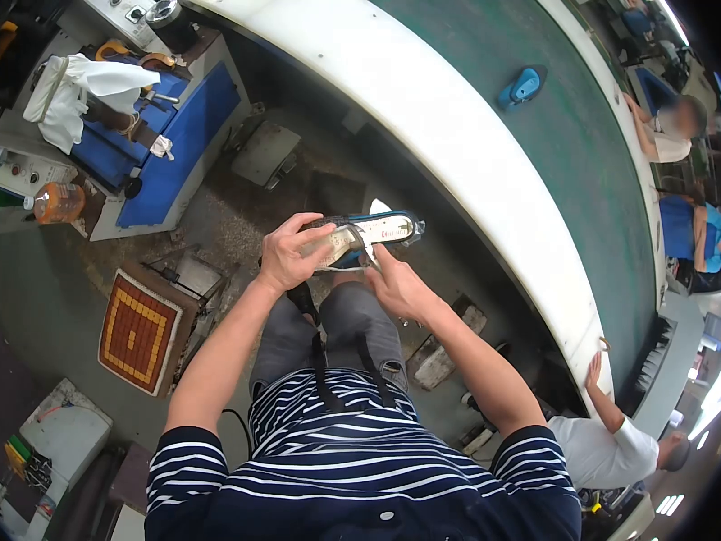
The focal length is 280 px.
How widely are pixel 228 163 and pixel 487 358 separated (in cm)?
118.2

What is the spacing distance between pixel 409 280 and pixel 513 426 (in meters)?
0.273

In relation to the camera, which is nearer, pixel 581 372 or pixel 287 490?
pixel 287 490

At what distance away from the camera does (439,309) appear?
0.373m

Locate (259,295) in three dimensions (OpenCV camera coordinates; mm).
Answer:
(-149, 37, 389)

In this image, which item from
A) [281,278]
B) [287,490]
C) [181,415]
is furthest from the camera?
[281,278]

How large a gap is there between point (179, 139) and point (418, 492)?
36.51 inches

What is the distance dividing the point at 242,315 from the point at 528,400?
17.10 inches

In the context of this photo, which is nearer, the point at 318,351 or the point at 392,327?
the point at 318,351

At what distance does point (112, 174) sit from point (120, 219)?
15.0 centimetres

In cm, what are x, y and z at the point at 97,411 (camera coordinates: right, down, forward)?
(-175.6, 98.1, 103.7)

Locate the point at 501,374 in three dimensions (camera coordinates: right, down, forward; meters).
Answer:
(0.200, 0.144, 0.332)

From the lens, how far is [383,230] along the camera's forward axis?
47.9cm

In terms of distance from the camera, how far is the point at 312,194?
1.195 meters

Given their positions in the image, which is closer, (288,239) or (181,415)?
(181,415)

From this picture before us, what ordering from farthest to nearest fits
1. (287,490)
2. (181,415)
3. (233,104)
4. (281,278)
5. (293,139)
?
(293,139), (233,104), (281,278), (181,415), (287,490)

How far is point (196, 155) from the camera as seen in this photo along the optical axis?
78.0cm

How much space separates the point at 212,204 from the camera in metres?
1.096

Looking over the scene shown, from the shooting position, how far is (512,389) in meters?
0.322

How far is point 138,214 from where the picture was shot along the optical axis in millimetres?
648

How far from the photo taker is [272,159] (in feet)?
3.198

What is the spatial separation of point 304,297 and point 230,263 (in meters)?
0.380

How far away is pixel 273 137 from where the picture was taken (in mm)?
973
